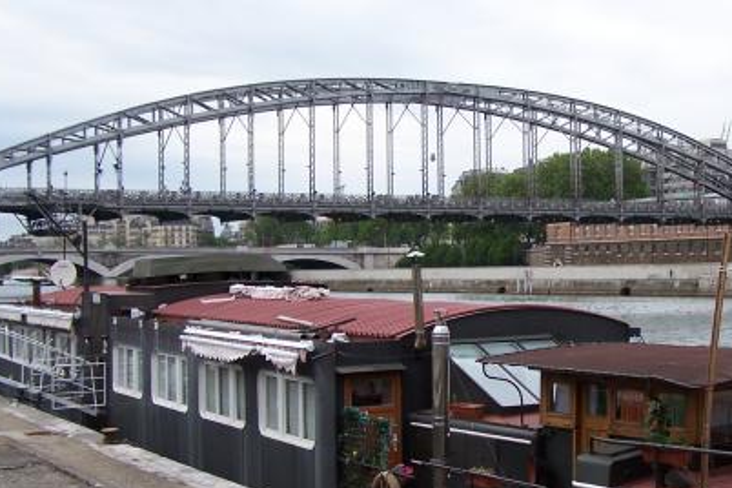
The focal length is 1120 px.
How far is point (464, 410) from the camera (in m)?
10.836
